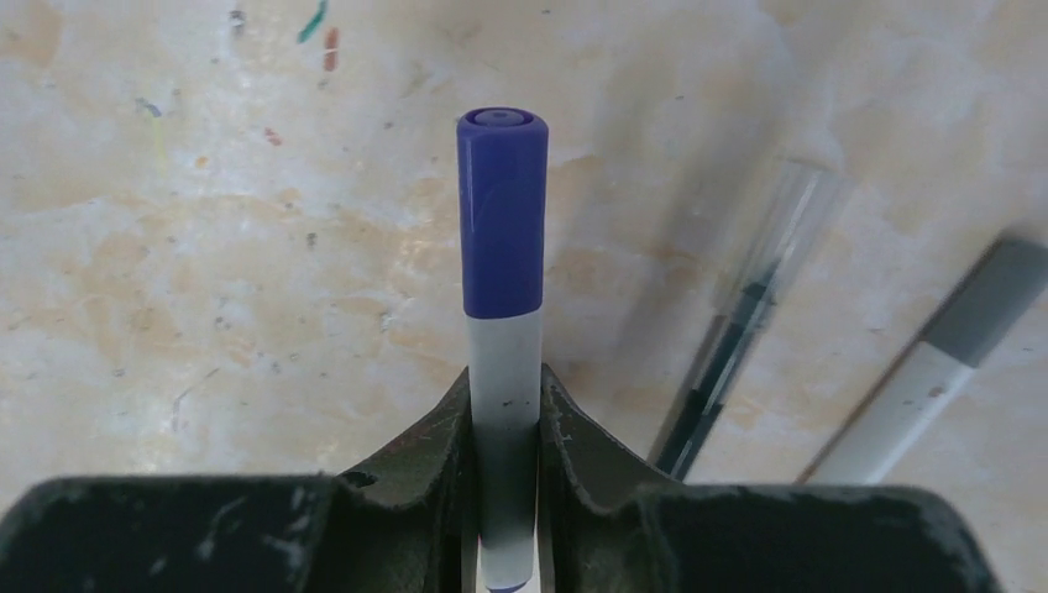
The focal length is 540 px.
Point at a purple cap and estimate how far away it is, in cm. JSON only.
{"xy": [503, 135], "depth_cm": 7.3}
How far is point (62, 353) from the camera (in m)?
0.170
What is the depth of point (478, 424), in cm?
10.4
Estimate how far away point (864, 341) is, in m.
0.137
